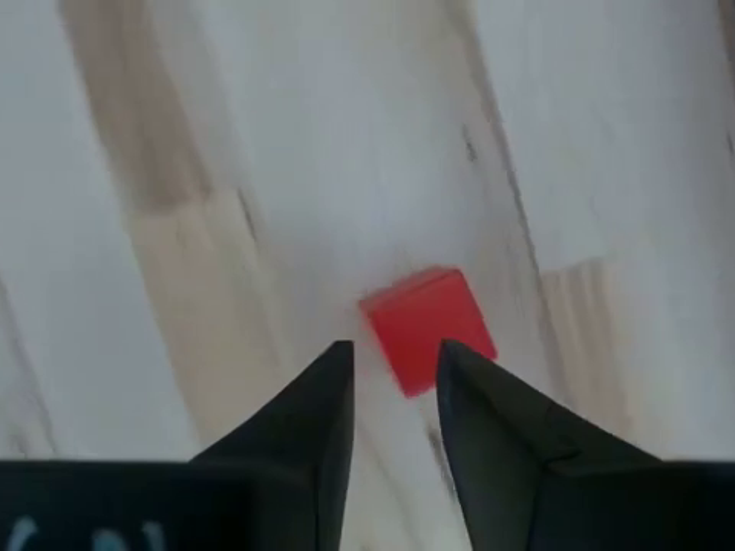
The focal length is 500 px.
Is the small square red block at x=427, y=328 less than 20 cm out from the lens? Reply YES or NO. YES
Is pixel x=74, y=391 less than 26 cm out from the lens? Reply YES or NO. YES
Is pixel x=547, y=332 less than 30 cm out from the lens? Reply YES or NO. YES
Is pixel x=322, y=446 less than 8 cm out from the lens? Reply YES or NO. YES
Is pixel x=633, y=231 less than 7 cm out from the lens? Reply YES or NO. NO
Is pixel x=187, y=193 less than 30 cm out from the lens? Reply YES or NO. YES
